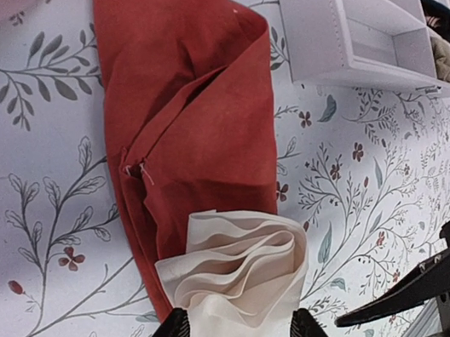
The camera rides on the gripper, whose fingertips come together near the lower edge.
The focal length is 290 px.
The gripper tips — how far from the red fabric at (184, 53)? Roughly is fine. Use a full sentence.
The separation between the fingertips and the red fabric measures 12cm.
